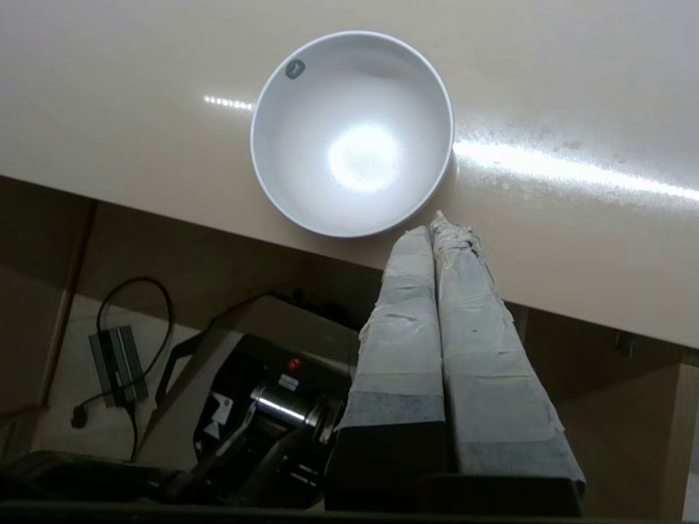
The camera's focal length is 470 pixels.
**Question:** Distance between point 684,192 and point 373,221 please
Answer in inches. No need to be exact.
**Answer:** 7 in.

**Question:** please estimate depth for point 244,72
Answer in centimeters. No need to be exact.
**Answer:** 31 cm.

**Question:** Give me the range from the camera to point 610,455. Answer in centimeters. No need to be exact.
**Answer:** 36 cm.

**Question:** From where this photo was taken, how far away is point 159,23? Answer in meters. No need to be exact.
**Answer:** 0.33 m.

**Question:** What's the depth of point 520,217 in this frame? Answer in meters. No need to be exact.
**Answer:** 0.27 m.

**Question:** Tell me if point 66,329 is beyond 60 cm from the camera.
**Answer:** Yes.

